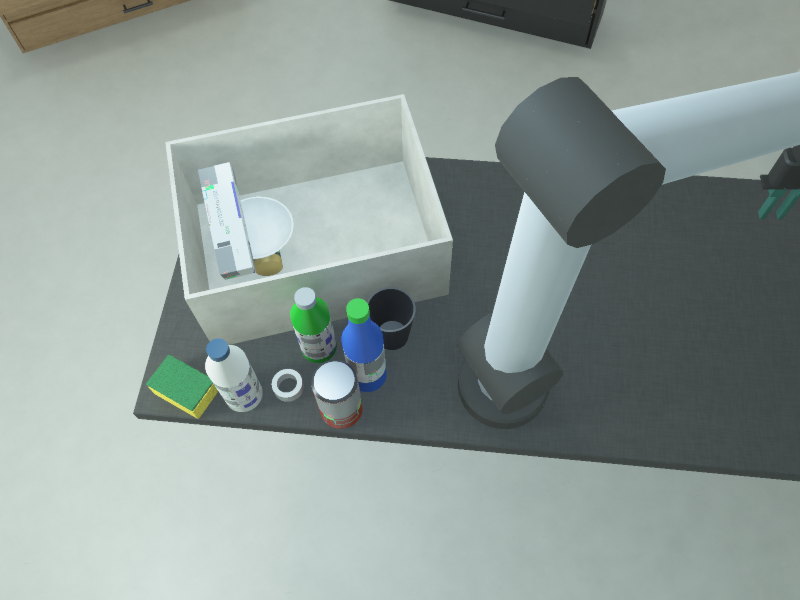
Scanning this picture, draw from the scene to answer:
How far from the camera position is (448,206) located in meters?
1.33

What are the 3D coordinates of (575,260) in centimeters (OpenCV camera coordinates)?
(18.3, -4.1, 77.0)

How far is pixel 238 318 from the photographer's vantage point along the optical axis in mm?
1146

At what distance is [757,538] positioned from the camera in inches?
67.15

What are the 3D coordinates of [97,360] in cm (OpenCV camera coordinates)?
(-80.2, 16.0, 195.4)

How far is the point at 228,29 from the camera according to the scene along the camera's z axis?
2.53 metres

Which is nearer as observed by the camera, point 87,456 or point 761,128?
point 761,128

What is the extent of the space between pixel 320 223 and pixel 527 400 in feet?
1.63

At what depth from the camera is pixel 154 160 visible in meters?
2.27

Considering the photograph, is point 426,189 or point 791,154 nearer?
point 791,154

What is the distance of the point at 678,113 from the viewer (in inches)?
27.97

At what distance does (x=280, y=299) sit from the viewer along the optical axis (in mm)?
1127

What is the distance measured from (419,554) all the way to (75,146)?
161.5 cm

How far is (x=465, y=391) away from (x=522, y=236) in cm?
41.9

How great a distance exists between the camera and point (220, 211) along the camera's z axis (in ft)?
3.84

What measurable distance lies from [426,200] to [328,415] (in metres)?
0.39

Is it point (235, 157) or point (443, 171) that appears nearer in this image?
point (235, 157)
